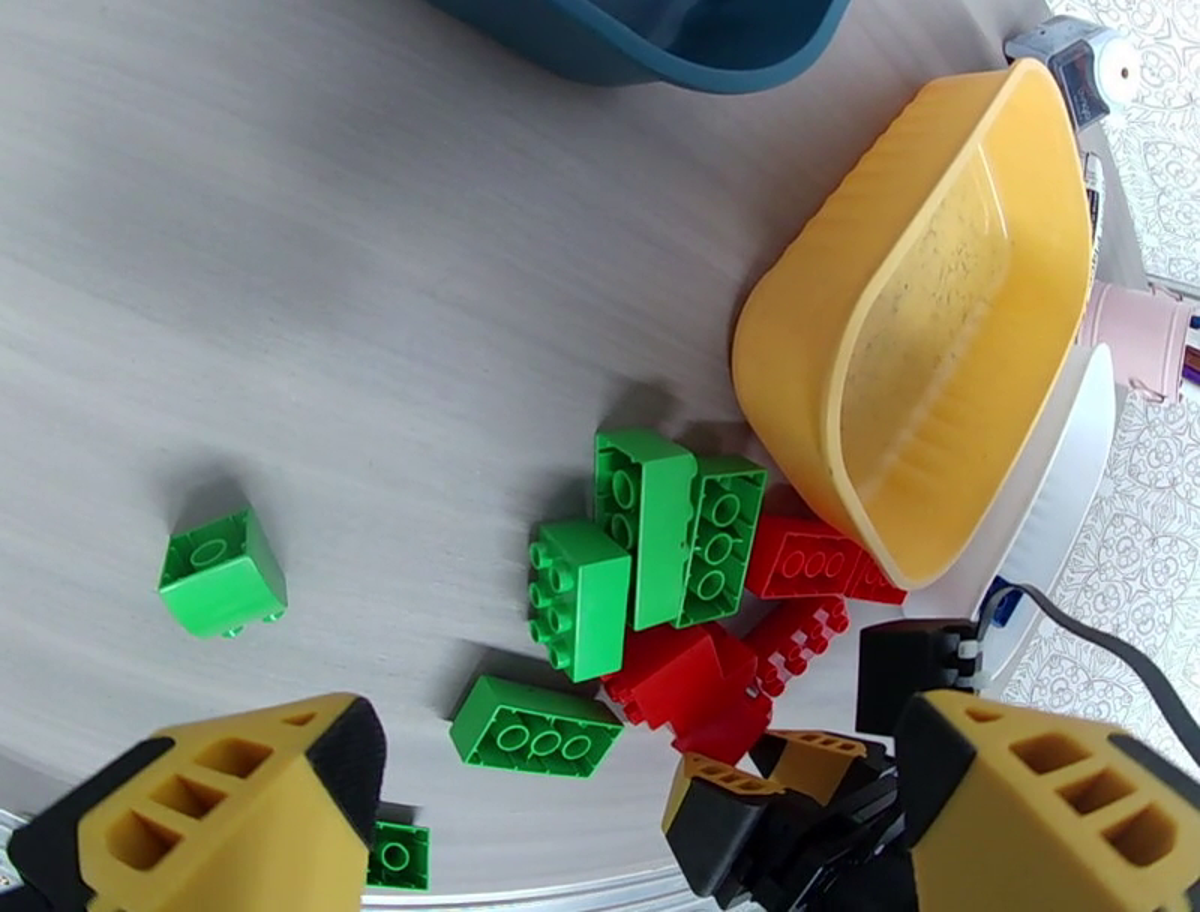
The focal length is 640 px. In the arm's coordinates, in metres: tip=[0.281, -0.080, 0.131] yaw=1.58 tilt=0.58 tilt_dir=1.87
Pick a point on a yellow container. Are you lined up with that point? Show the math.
Yellow container: at (917, 345)
Where the gripper would land: (414, 489)
Offset right in the image ≈ 0.250 m
Offset up in the image ≈ 0.028 m
Image right, in the arm's axes = (cos(yaw), sin(yaw)) = (cos(1.58), sin(1.58)) = (-0.009, 1.000)
Image up, in the arm's axes = (-sin(yaw), cos(yaw)) = (-1.000, -0.009)
Move = offset right × image right + offset up × image up = 0.250 × (-0.009, 1.000) + 0.028 × (-1.000, -0.009) = (-0.030, 0.250) m
New position = tip + move = (0.281, -0.080) + (-0.030, 0.250) = (0.251, 0.170) m
Length of the move = √((-0.030)² + 0.250²) = 0.252 m
Lined up (within 0.02 m)? 0.252 ≥ 0.02, so no
